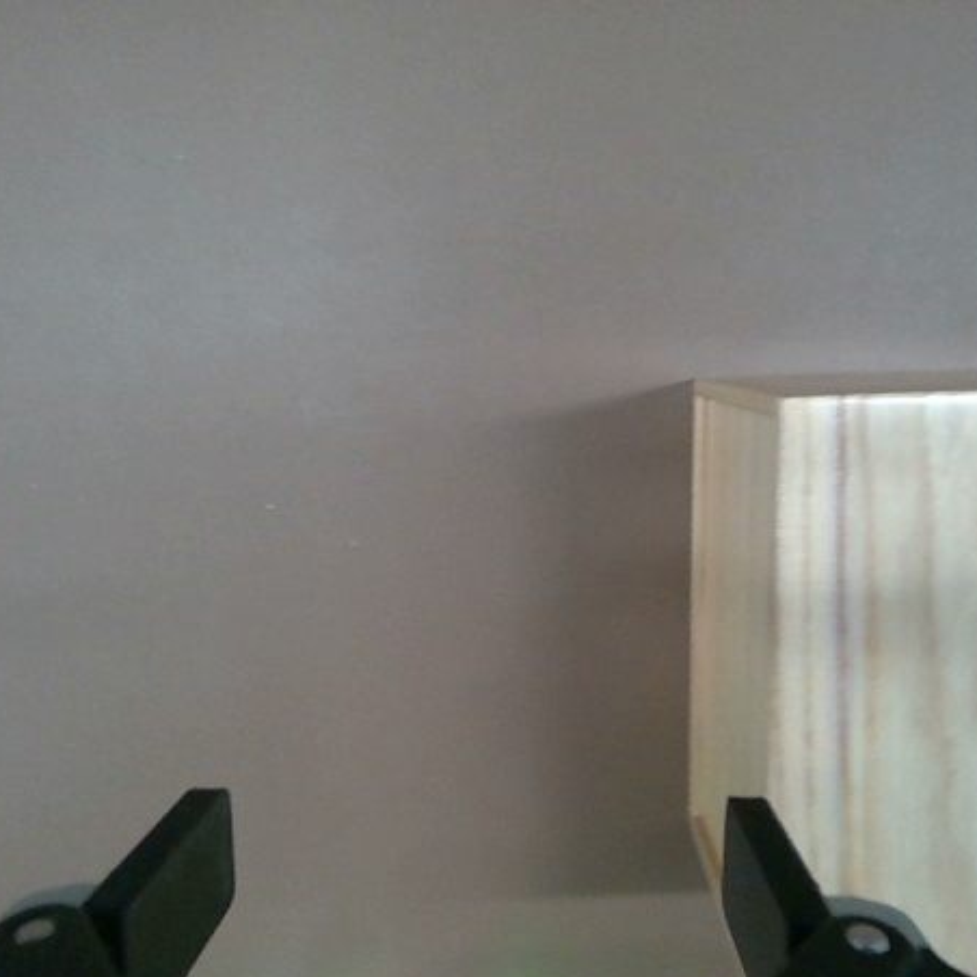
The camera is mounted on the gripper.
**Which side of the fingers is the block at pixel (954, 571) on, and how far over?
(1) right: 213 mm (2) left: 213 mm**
(1) right: 213 mm

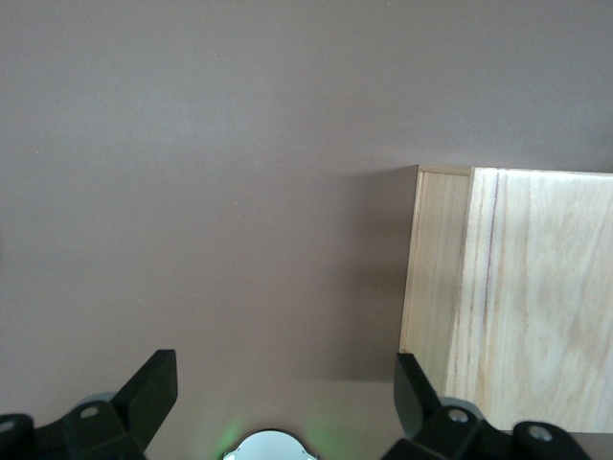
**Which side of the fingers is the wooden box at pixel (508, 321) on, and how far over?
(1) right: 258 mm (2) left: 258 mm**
(1) right: 258 mm

